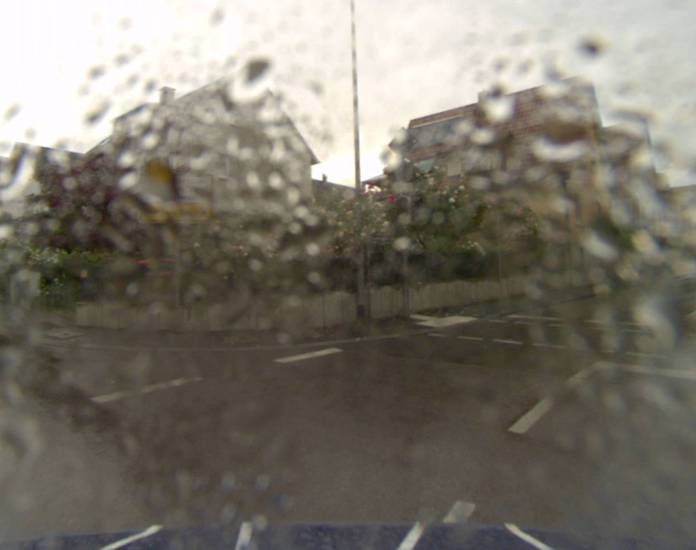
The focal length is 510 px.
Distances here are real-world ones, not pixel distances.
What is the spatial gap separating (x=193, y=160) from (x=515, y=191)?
15138 mm

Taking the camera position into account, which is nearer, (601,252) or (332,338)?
(332,338)

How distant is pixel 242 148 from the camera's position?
24245 mm

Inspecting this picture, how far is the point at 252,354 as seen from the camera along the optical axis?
33.3 ft

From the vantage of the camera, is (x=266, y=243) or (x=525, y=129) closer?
(x=266, y=243)

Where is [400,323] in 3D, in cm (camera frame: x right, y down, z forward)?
(111, 116, 1275)

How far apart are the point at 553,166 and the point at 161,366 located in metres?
22.0

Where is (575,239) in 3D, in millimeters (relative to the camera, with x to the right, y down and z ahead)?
(9894, -1644, 25699)

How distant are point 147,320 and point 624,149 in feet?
123

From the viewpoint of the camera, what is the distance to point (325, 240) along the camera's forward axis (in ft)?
37.6

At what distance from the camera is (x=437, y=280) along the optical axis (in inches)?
599

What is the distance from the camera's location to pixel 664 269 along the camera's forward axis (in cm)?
4673

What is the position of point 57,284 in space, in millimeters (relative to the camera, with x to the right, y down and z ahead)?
(-8878, 286, 14231)

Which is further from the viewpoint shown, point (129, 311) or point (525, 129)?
point (525, 129)

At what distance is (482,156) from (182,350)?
21619 mm

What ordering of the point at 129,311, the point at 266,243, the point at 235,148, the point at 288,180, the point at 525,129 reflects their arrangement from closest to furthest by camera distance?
the point at 129,311
the point at 266,243
the point at 235,148
the point at 288,180
the point at 525,129

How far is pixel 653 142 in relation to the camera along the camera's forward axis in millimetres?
40309

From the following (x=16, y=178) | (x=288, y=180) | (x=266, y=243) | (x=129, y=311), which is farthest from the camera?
(x=16, y=178)

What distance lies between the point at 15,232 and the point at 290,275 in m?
12.0

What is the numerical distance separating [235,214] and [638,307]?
26.5 meters

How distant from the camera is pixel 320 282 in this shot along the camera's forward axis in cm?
1116

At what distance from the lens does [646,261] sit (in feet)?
127

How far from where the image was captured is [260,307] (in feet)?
33.9
